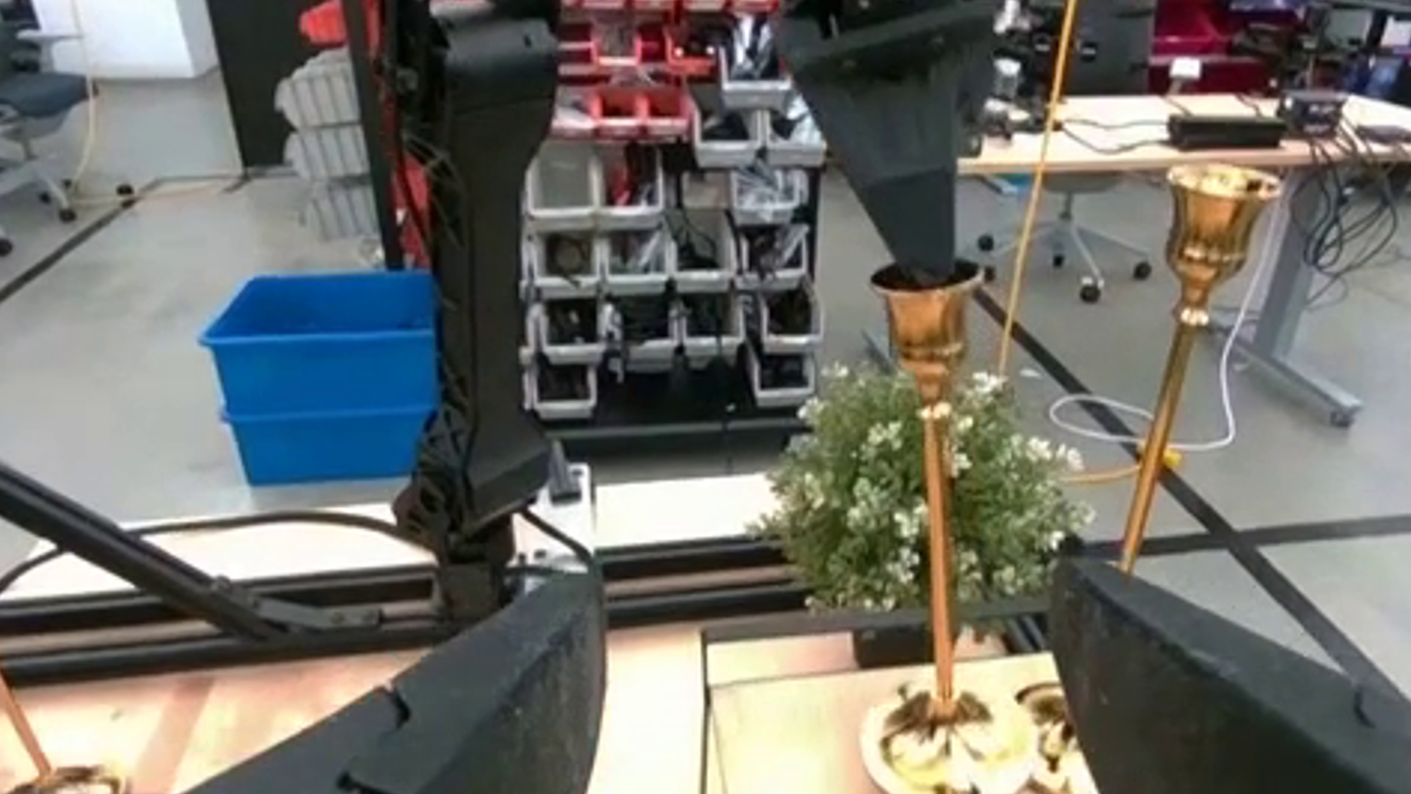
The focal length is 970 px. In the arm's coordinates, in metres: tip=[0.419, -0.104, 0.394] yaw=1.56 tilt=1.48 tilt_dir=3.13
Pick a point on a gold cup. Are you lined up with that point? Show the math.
Gold cup: pixel (947, 741)
Where the gripper would land if lowered straight down: below the image
Gap right in the image ≈ 0.076 m
Gap up in the image ≈ 0.211 m
Image right, in the arm's axes = (cos(yaw), sin(yaw)) = (cos(1.56), sin(1.56)) = (0.011, 1.000)
Image up, in the arm's axes = (-sin(yaw), cos(yaw)) = (-1.000, 0.011)
Move = gap right · image right + gap up · image up = 0.076 · (0.011, 1.000) + 0.211 · (-1.000, 0.011) = (-0.210, 0.078) m
Goal = tip + move = (0.419, -0.104) + (-0.210, 0.078) = (0.209, -0.026) m
Distance to move = √((-0.210)² + 0.078²) = 0.224 m
Lined up (within 0.02 m)? 0.224 ≥ 0.02, so no
